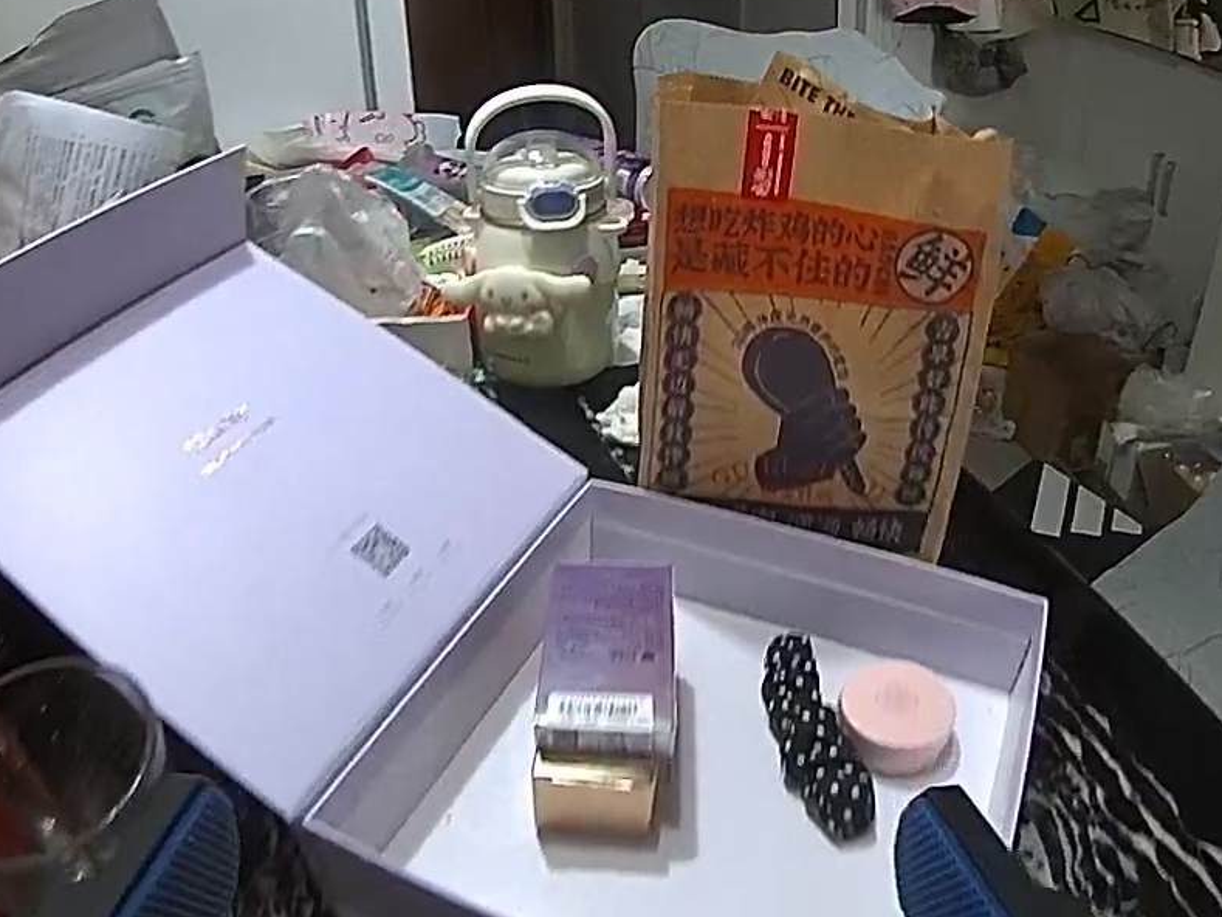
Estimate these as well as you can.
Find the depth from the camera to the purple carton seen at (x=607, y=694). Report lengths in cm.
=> 34.0 cm
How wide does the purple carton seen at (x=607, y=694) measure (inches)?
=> 1.9 in
